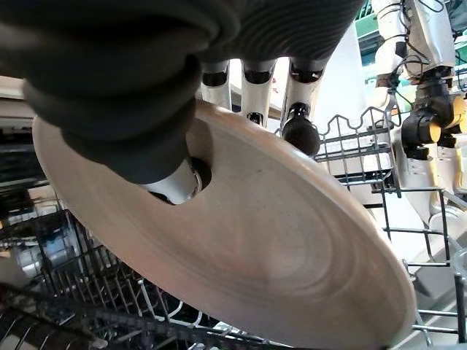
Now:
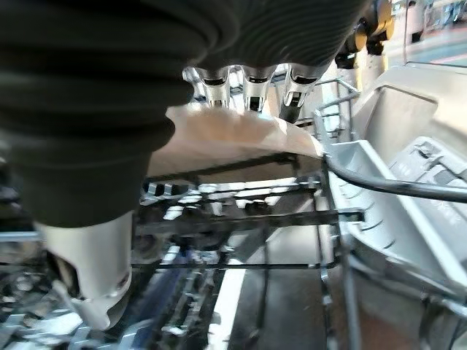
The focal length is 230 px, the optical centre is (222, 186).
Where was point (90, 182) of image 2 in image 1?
on the gripper
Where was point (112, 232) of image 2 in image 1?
on the gripper
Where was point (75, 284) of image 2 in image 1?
on the gripper
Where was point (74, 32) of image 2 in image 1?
on the gripper
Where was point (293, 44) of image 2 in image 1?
on the gripper
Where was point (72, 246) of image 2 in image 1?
moved
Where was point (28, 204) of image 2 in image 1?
on the gripper
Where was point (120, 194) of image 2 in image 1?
on the gripper
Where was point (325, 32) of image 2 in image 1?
on the gripper
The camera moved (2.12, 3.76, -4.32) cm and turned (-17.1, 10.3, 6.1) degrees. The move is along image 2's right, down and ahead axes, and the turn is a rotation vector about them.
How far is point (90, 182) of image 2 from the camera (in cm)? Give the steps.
In image 1: it moves with the camera, so can't triangulate
Estimated depth ≈ 5.8 cm
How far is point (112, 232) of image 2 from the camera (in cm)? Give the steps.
In image 1: it moves with the camera, so can't triangulate
Estimated depth ≈ 7.2 cm
